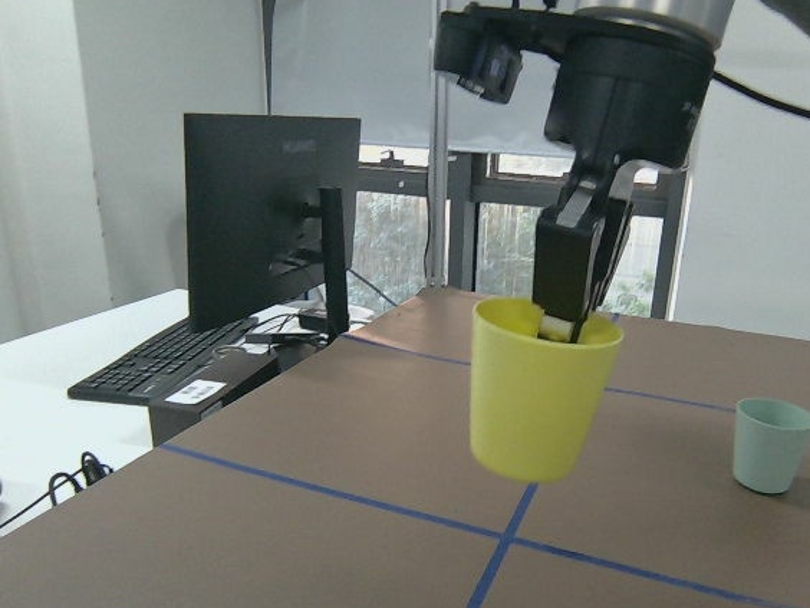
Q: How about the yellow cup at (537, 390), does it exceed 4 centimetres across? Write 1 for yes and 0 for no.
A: 1
